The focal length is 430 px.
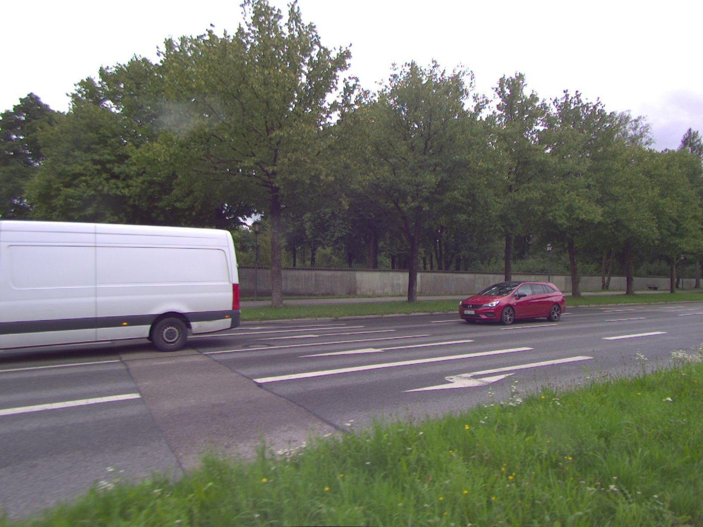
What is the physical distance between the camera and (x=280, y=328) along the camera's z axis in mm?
13122

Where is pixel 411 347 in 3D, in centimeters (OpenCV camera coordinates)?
(128, 173, 938)

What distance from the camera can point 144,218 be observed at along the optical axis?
25.9 meters

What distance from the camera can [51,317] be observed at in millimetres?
7830

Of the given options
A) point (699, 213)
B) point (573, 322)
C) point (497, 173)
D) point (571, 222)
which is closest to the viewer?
point (573, 322)

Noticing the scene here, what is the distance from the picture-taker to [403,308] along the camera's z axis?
19729mm

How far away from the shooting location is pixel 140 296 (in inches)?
341

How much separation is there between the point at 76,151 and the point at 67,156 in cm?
457

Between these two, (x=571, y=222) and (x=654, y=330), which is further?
(x=571, y=222)

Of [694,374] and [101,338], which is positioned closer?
[694,374]

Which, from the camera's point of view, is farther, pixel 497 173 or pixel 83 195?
pixel 497 173

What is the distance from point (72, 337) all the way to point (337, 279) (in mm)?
25900

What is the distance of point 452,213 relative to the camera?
1161 inches

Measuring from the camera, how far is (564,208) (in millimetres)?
24765

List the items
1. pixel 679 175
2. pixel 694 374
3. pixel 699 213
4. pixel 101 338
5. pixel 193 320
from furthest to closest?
pixel 699 213 → pixel 679 175 → pixel 193 320 → pixel 101 338 → pixel 694 374

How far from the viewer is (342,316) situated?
57.8ft

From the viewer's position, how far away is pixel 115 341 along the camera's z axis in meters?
8.42

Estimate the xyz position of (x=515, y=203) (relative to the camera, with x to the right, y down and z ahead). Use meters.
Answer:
(9.63, -3.40, 25.98)

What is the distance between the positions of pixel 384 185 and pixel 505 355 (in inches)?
486

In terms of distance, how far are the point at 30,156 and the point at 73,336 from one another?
90.7ft

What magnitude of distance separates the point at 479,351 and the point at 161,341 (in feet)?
24.4

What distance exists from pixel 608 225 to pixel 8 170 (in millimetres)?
40002

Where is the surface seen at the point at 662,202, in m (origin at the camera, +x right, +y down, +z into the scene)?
(22.28, -4.21, 32.11)
